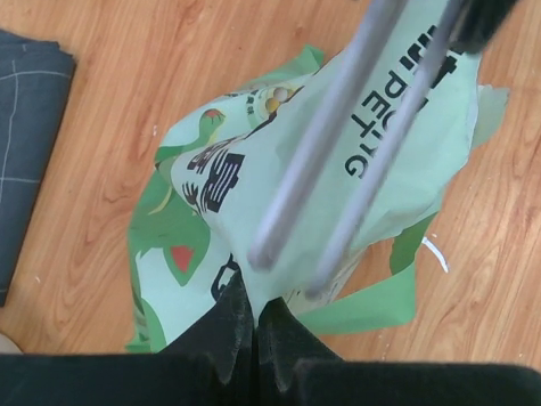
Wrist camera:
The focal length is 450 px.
The camera's distance to the spot at (228, 164) comes out to 5.2 inches.
In camera coordinates, the spot at (202, 79) has a depth of 14.9 inches.
Measured in 3D, the distance from the spot at (527, 176) to the spot at (228, 164) is 10.1 inches.
Of the spot at (285, 357) and the spot at (32, 292), the shallower in depth is the spot at (285, 357).
